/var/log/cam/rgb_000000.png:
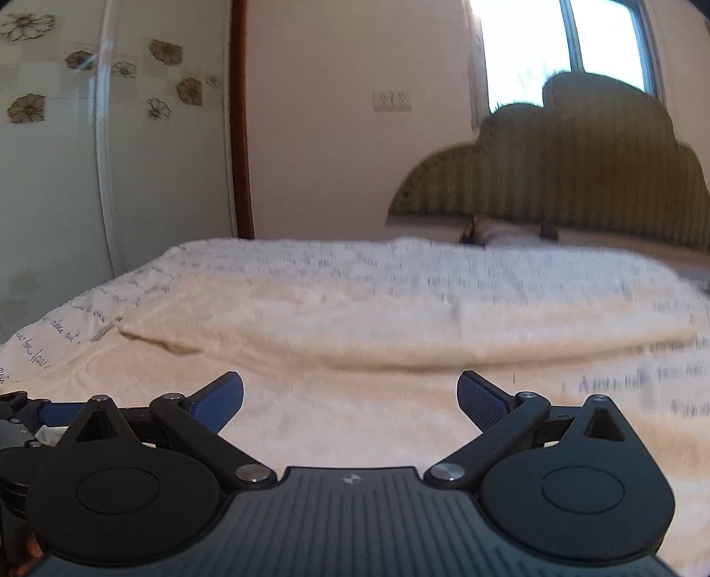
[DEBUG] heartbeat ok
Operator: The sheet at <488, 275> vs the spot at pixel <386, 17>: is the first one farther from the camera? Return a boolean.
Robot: false
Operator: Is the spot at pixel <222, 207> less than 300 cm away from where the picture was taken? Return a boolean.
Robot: true
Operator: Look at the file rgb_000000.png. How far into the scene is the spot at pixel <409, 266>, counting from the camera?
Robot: 61.5 cm
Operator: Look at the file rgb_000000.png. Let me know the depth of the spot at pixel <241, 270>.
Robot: 62.7 cm
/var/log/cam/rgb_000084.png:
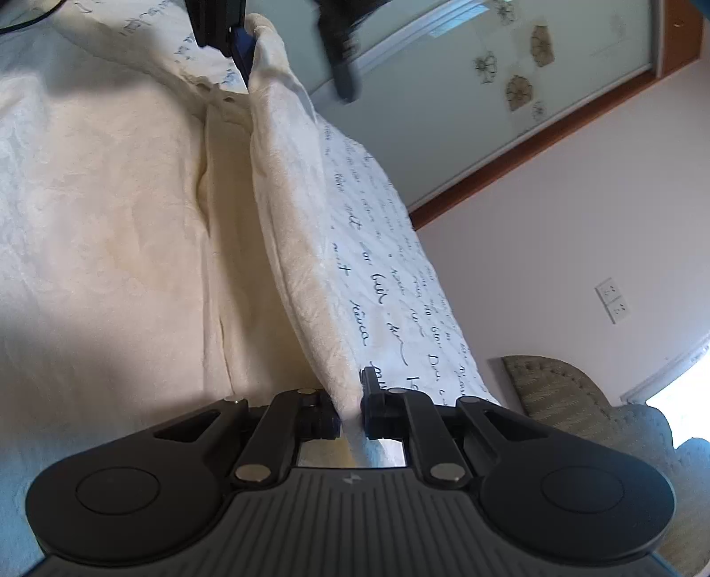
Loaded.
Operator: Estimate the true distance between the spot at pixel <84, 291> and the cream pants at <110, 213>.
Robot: 4.9 cm
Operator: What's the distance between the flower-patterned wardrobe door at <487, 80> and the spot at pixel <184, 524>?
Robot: 134.7 cm
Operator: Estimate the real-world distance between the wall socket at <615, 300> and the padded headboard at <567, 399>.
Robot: 45.5 cm
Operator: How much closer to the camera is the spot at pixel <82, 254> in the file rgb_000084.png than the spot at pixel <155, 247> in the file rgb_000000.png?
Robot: 101.4 cm
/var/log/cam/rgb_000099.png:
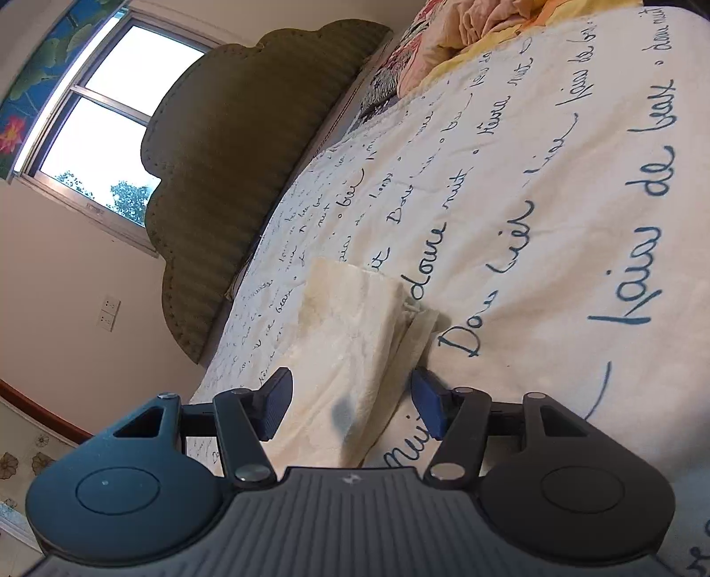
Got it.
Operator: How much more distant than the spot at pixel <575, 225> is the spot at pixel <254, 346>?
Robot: 34.4 cm
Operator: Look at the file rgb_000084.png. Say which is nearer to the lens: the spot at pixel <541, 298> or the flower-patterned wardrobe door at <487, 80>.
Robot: the flower-patterned wardrobe door at <487, 80>
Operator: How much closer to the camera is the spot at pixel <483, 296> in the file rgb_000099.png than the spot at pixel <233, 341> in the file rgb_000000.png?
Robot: 21.8 cm
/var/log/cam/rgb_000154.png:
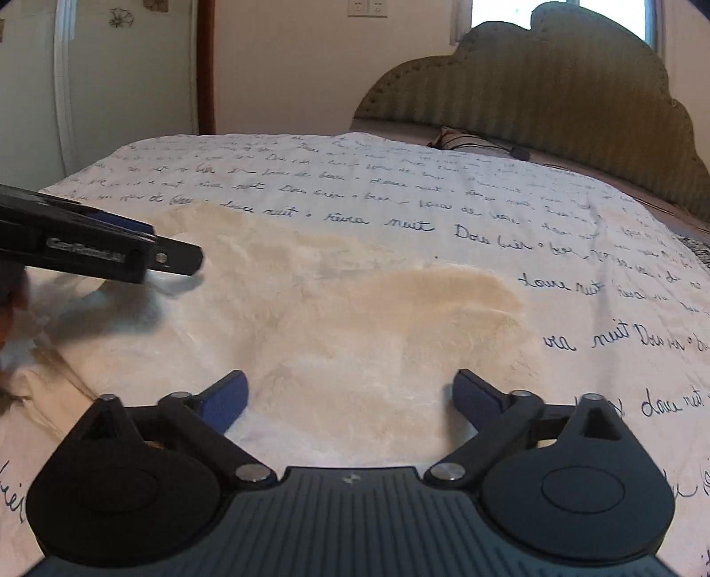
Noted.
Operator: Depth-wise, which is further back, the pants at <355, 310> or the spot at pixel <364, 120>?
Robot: the spot at pixel <364, 120>
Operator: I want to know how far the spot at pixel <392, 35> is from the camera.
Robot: 108.8 cm
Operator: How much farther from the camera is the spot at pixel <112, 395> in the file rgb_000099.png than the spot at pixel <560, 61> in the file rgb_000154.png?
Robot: 43.5 cm
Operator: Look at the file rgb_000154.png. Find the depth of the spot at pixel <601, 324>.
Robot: 21.1 cm
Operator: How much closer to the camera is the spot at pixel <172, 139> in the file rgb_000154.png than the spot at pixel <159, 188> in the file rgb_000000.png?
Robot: 42.3 cm
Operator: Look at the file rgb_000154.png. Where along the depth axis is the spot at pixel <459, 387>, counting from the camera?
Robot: 13.9 cm
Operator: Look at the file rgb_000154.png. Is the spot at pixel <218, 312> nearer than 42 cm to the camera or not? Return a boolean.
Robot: true
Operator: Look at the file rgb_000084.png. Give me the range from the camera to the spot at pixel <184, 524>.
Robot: 4.2 cm
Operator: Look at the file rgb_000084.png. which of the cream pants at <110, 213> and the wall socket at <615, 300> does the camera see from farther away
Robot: the wall socket
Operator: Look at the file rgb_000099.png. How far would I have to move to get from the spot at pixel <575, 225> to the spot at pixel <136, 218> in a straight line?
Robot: 177.2 cm
